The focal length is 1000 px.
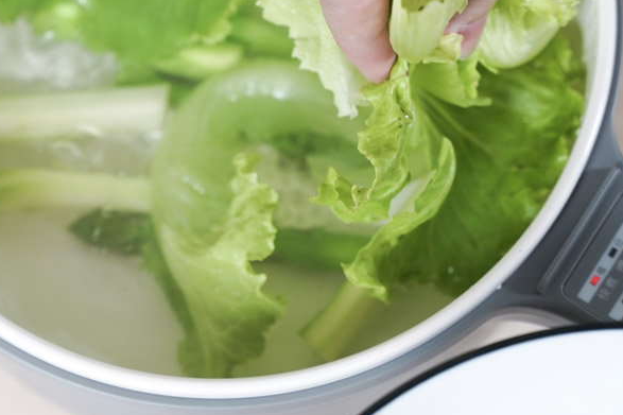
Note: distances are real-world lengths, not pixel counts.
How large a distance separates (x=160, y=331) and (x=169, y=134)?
0.32 ft

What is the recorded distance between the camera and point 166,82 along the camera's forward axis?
0.53m

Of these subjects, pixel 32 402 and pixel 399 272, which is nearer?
pixel 399 272

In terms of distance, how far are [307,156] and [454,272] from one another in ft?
0.32

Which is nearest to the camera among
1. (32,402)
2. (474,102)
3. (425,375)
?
(425,375)

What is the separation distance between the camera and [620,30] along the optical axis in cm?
41

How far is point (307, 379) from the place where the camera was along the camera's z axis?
0.36 metres

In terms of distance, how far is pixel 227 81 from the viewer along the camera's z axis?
0.50 m

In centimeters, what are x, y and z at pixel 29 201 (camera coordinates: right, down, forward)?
(-14, 0, 48)

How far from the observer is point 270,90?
495mm

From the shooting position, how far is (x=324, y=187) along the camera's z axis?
1.23 ft

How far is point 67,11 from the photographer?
514 mm

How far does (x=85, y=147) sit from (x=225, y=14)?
102 mm

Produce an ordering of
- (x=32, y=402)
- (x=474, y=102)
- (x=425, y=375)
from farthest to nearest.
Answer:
(x=32, y=402) → (x=474, y=102) → (x=425, y=375)

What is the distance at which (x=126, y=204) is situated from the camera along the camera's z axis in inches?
19.3

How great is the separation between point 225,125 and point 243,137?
11 millimetres

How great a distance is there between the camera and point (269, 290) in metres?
0.48

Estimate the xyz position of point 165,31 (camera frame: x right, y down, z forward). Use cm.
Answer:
(-8, -9, 51)

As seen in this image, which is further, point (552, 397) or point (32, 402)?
point (32, 402)

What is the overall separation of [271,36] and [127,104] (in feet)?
0.27

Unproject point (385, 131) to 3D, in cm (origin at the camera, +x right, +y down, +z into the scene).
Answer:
(3, -3, 37)

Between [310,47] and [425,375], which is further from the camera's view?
[310,47]

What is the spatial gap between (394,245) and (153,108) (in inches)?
6.5
